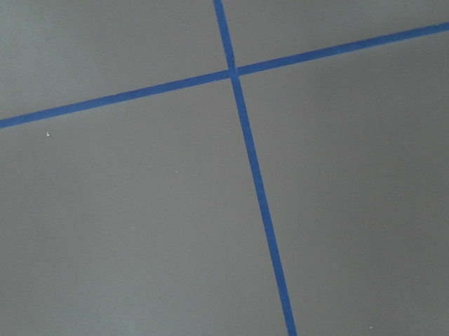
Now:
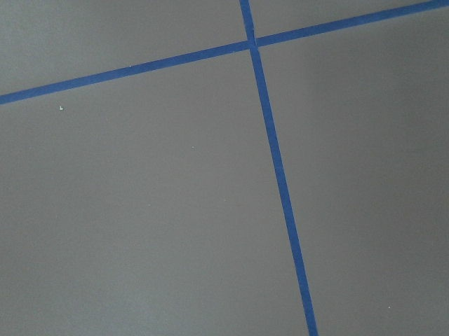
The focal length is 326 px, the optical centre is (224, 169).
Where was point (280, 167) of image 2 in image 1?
[261, 192]
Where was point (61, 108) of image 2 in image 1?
[48, 134]
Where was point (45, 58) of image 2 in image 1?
[33, 87]
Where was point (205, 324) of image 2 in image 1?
out of view
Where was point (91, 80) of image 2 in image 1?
[77, 107]
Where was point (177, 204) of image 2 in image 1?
[161, 229]
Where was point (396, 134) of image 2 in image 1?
[374, 160]
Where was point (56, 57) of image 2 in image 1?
[43, 86]
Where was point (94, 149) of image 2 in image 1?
[80, 175]
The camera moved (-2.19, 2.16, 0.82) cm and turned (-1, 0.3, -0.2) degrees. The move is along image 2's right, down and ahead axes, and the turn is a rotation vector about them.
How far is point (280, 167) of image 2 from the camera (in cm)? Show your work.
Match in image 1: (261, 192)
Lens distortion: small
Without the rotation = (261, 192) rotated by (1, -0.3, 0.2) degrees = (259, 186)
Shift in x = 259 - 280 = -21 px
Pixels from centre = 259 - 224 = 35 px
Depth = (focal length × move right - pixels from centre × move ahead) / shift = (326 × (-2.19) - 35 × 0.82) / (-21) = (-713.94 - 28.7) / (-21) = -742.64 / (-21) = 35.4 cm
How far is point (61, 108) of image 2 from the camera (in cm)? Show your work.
Match in image 1: (48, 134)
Lens distortion: small
Without the rotation = (48, 134) rotated by (1, -0.3, 0.2) degrees = (46, 128)
Shift in y = 128 - 108 = 20 px
Pixels from centre = 128 - 169 = -41 px
Depth = (focal length × move down - pixels from centre × move ahead) / shift = (326 × 2.16 - (-41) × 0.82) / 20 = (704.16 - (-33.62)) / 20 = 737.78 / 20 = 36.9 cm
